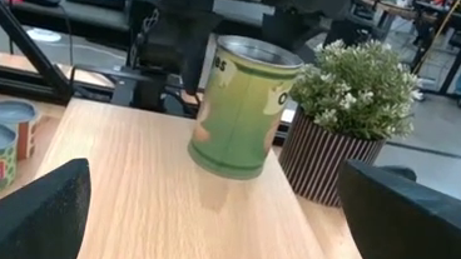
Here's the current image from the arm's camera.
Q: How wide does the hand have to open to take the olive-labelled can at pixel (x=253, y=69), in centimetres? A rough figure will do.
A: 6
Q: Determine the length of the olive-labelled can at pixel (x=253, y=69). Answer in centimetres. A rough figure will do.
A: 11
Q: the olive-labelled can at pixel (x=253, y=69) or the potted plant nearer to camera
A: olive-labelled can
